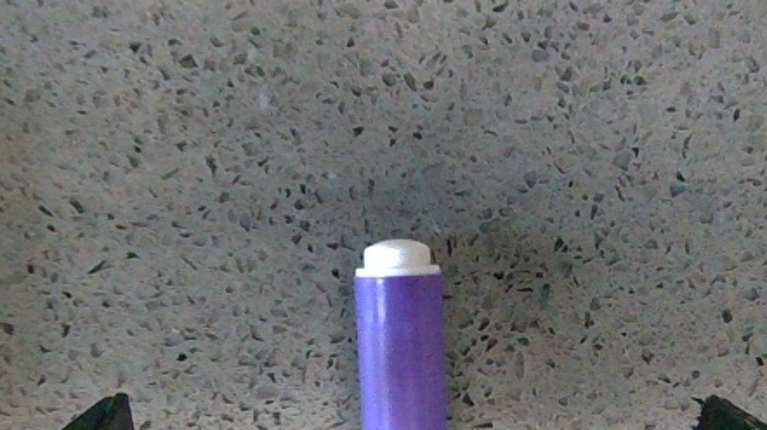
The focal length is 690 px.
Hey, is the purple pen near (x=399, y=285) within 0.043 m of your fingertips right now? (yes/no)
yes
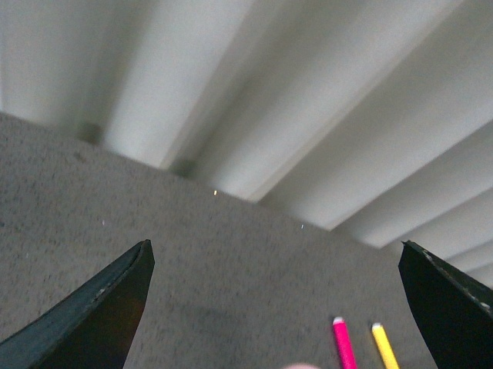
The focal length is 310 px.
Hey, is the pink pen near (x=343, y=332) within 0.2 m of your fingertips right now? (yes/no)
no
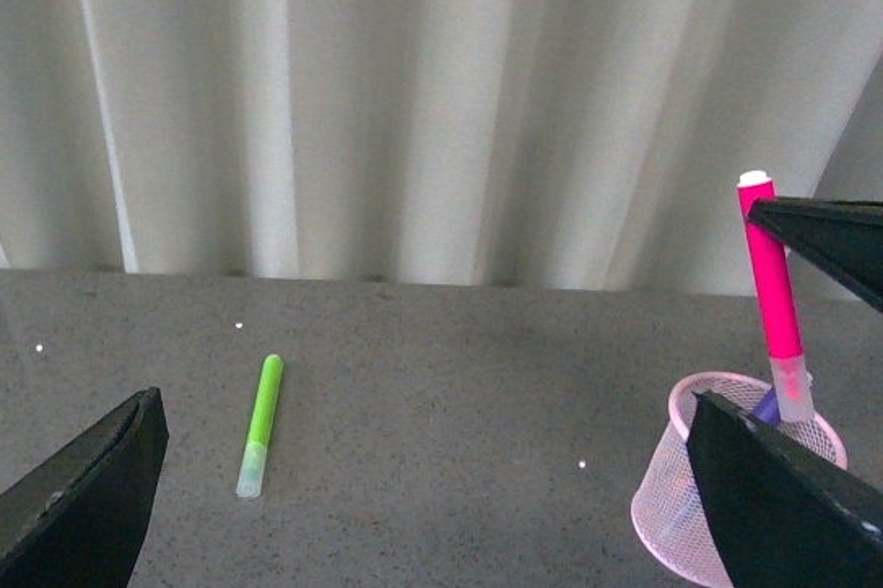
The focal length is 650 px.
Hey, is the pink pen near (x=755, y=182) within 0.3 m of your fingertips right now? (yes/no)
yes
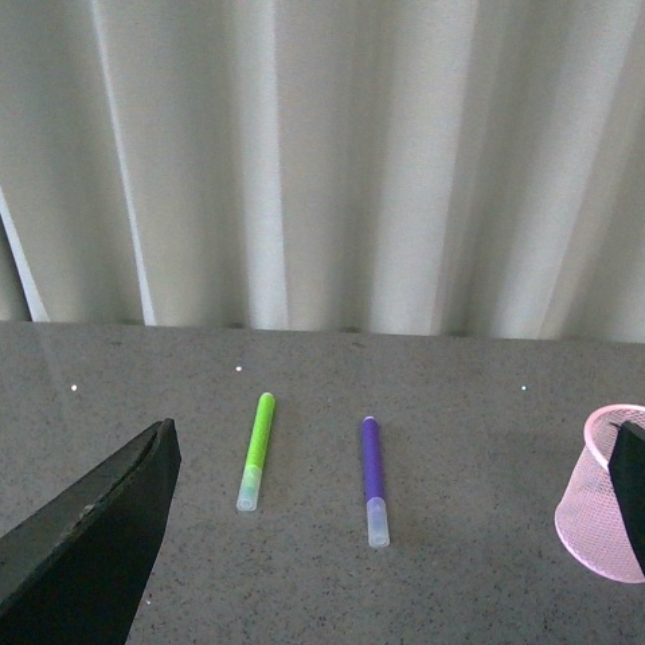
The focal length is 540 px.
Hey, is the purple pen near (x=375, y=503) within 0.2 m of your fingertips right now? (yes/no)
no
